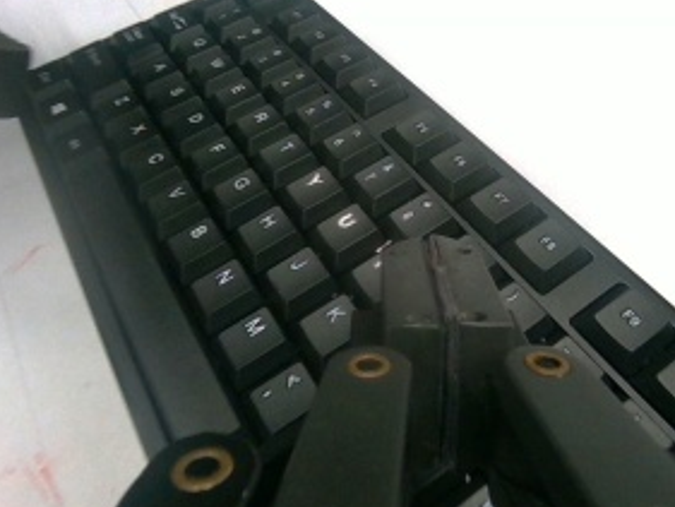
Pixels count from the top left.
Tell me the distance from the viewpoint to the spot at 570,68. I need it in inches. 8.2 inches
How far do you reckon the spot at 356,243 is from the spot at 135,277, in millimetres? 64 millimetres
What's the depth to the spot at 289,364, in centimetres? 13.2 centimetres
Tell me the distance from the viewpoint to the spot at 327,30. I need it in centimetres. 20.9 centimetres
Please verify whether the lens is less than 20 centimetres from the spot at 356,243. Yes
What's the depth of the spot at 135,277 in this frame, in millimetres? 154 millimetres
